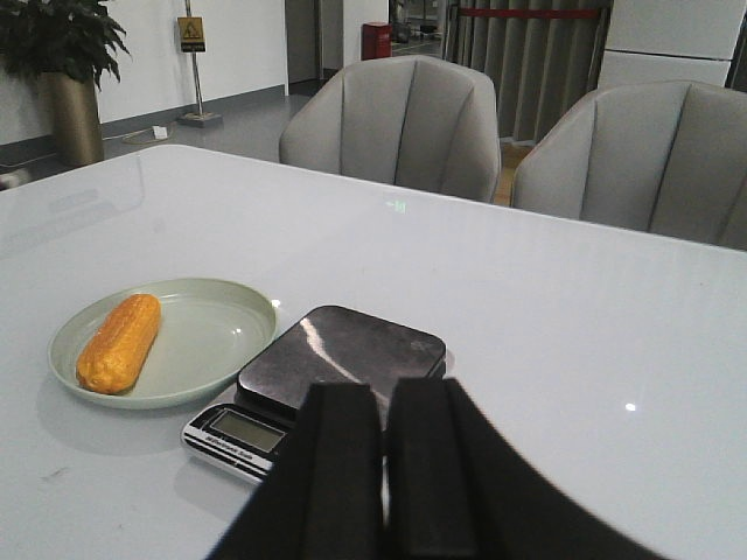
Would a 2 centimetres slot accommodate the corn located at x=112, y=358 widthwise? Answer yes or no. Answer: no
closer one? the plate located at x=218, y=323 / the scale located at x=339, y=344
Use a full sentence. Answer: Of the plate located at x=218, y=323 and the scale located at x=339, y=344, the lower depth value goes to the scale.
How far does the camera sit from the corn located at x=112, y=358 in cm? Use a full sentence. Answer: The camera depth at the corn located at x=112, y=358 is 46.6 centimetres.
